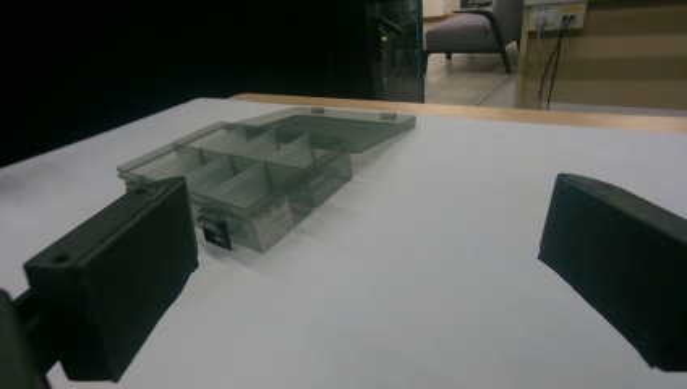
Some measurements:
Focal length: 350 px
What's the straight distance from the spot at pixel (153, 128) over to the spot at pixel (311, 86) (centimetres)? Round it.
Roughly 78 cm in a straight line.
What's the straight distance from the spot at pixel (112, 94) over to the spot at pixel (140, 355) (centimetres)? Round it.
Roughly 68 cm in a straight line.
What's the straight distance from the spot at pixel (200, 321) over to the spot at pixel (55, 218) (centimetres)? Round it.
Roughly 26 cm in a straight line.
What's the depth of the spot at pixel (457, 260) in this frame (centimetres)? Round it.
The camera is 23 cm from the spot at pixel (457, 260).
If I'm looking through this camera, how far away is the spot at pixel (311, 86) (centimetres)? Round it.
129 cm or so.
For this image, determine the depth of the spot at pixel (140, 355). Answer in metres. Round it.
0.20 m or so.
